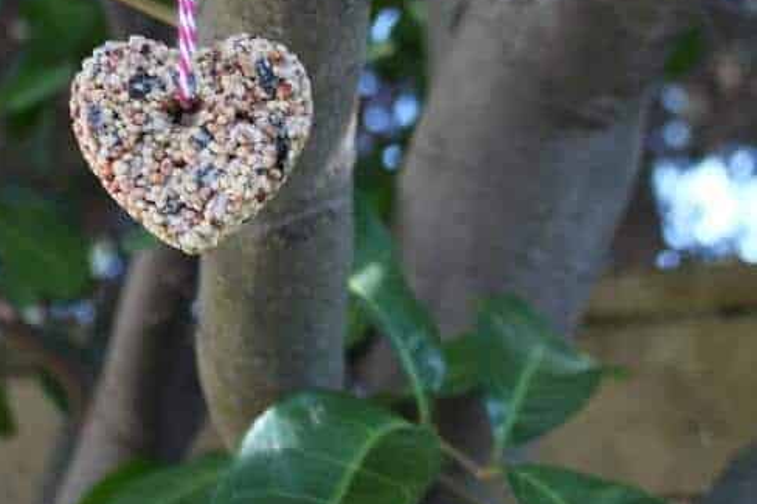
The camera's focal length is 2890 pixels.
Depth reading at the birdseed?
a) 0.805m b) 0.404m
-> a)
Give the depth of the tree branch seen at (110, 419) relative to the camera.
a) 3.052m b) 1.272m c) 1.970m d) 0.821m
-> b)
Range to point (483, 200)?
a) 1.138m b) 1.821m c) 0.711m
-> a)
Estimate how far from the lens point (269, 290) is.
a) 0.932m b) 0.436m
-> a)
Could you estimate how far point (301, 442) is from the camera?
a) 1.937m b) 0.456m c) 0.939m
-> c)
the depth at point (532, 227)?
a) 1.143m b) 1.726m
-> a)
